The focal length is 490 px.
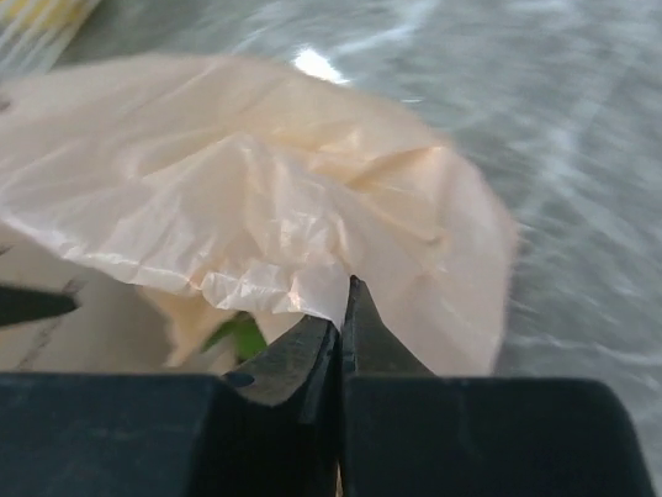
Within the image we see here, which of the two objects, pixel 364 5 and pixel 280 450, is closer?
pixel 280 450

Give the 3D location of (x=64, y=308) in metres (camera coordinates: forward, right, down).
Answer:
(0.225, -0.118, 0.027)

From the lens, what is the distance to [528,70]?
258mm

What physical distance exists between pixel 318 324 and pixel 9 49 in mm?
304

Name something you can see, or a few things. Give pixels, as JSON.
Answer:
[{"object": "film", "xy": [269, 209]}]

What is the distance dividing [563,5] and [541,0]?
12 mm

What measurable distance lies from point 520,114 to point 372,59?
0.302 ft

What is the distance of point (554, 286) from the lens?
25.6 cm

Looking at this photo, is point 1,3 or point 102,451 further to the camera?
point 1,3

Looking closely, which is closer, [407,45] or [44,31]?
[407,45]

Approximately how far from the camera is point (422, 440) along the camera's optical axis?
3.1 centimetres

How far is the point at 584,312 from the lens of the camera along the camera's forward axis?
25.2 centimetres

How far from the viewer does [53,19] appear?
311 mm

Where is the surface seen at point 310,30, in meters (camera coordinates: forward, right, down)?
(0.295, -0.013, -0.135)

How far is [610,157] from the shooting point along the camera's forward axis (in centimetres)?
24.7

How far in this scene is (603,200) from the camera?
24.8 cm

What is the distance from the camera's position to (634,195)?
24.4 cm

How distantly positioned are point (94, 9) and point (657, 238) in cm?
38.5
